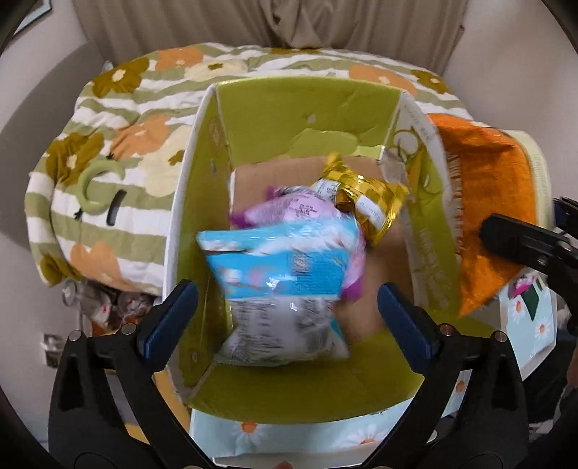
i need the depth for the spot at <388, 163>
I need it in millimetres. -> Around 305 millimetres
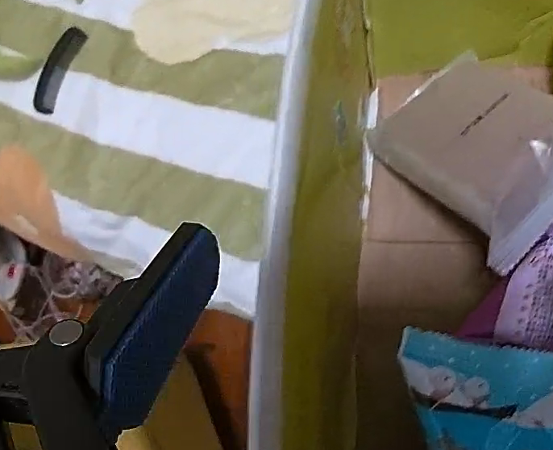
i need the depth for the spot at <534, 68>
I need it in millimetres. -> Around 236 millimetres
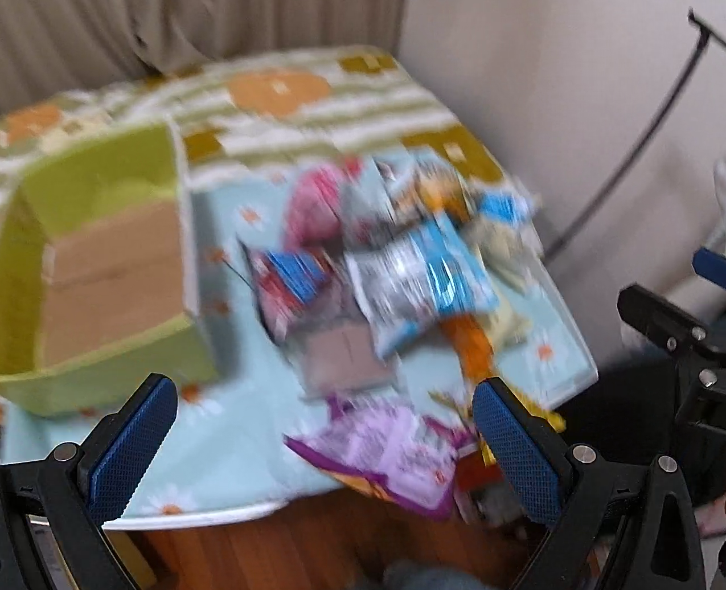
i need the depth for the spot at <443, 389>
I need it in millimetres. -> Around 333 millimetres
